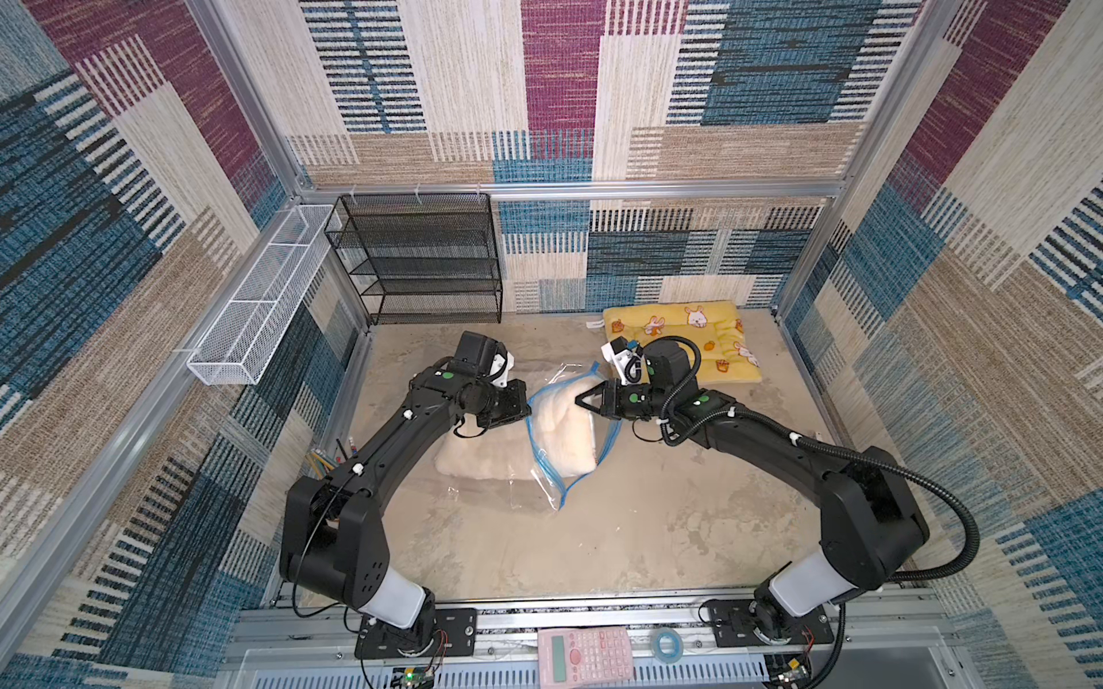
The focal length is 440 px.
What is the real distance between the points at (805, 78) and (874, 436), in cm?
72.2
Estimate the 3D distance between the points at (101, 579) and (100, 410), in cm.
20.9
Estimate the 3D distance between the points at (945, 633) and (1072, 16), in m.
0.928
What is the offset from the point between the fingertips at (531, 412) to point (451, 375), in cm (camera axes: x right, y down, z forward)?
-10.1, -8.1, -22.5
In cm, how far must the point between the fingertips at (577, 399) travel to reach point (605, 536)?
27.8
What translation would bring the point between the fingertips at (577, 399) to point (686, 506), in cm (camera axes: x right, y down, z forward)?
22.7, 22.3, 6.5
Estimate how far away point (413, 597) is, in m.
0.631
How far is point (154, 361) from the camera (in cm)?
61.5
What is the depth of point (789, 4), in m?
0.718
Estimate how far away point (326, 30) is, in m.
0.729
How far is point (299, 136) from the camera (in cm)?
86.6
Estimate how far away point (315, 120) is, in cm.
84.2
